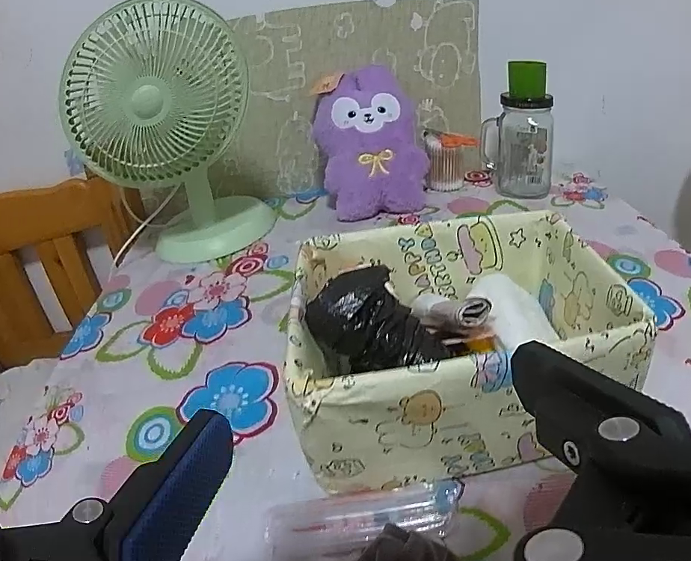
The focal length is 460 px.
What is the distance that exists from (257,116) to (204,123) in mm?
219

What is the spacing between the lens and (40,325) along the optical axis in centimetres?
78.4

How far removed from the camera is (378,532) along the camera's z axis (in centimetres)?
21.3

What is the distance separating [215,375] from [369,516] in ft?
0.661

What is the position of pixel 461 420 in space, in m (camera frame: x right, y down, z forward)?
(0.056, 0.070, 0.218)

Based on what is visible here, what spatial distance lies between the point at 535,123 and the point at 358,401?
484mm

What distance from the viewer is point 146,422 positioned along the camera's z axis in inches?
13.19

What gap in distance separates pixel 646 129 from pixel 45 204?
106.8 cm

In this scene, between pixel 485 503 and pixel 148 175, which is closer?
pixel 485 503

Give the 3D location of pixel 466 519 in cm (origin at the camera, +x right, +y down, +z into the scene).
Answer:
(6.4, 13.6, 23.0)

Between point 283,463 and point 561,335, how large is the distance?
0.217 metres

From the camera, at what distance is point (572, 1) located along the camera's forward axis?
1.868ft

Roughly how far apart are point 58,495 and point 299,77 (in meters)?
0.598

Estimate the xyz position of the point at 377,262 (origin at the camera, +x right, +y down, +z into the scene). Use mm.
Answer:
(23, -13, 336)

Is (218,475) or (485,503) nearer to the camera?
(218,475)

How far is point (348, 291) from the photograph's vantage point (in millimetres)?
257

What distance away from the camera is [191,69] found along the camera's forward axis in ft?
1.374

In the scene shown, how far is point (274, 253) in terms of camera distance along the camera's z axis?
549mm

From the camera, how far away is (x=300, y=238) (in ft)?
1.877

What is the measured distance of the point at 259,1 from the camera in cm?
56.9

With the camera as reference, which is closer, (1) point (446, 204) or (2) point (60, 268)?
(1) point (446, 204)

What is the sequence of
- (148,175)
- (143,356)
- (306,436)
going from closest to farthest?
(306,436) → (143,356) → (148,175)

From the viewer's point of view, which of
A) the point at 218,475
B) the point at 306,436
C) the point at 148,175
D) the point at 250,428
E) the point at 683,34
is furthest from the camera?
the point at 683,34
